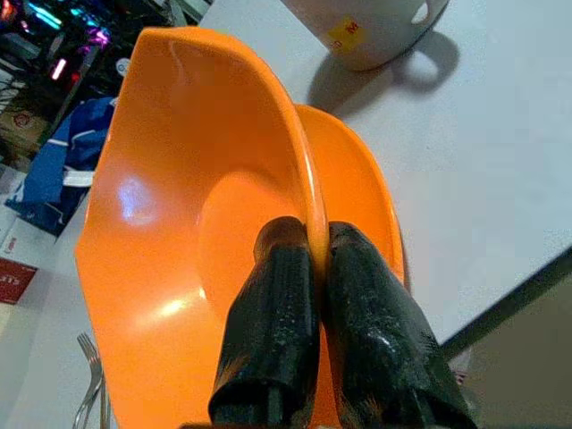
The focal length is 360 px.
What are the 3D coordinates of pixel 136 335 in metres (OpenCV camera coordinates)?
(-0.084, 0.071, 0.203)

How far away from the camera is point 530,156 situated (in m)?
0.151

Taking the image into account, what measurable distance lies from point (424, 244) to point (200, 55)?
0.126 metres

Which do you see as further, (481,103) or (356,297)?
(481,103)

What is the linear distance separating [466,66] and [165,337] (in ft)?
0.724

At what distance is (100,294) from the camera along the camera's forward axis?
0.691ft

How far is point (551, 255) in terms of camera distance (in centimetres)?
13.2

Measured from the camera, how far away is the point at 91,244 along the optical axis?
21.4cm

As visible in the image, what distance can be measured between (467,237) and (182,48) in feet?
0.460

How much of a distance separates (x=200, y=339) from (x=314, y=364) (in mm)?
148

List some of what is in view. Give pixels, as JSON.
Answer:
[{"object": "fork", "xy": [88, 393]}]

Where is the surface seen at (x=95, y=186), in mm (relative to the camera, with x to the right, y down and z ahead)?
(-110, -13, 207)

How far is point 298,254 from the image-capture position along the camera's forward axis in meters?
0.073

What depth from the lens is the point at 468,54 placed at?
19.6 centimetres

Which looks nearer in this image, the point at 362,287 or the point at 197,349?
the point at 362,287

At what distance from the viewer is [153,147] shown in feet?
0.637

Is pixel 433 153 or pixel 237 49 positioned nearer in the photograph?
pixel 237 49

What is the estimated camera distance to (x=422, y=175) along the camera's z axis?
0.187 metres
